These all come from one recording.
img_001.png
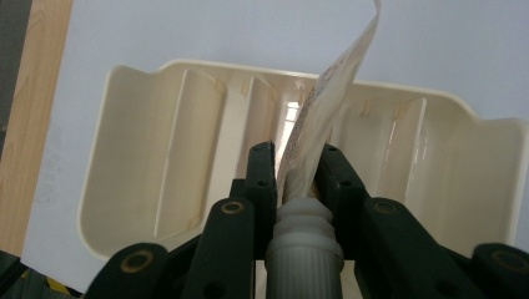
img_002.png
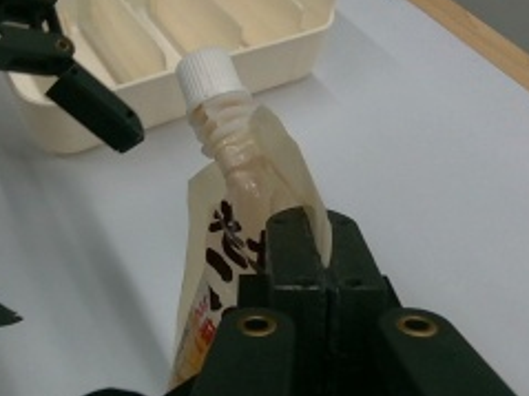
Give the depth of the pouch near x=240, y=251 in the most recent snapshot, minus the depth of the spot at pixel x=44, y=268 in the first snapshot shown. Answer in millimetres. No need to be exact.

-169 millimetres

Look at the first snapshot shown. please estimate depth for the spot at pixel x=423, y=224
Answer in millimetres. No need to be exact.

200 millimetres

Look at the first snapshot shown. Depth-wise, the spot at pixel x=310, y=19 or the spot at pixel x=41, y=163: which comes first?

the spot at pixel x=310, y=19

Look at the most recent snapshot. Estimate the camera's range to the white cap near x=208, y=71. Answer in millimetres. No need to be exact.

139 millimetres

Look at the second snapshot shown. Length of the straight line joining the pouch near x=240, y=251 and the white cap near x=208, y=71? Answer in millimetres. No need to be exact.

54 millimetres

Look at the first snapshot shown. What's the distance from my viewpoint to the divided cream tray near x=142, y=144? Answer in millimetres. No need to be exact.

205 millimetres

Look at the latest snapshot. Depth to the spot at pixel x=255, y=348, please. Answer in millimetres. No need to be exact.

66 millimetres

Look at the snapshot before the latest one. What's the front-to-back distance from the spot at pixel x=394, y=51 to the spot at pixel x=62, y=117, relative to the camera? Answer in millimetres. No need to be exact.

72 millimetres

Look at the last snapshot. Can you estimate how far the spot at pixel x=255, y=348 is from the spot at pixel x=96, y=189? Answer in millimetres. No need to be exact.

243 millimetres

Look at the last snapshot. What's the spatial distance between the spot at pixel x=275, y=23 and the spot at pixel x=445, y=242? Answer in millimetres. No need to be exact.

195 millimetres

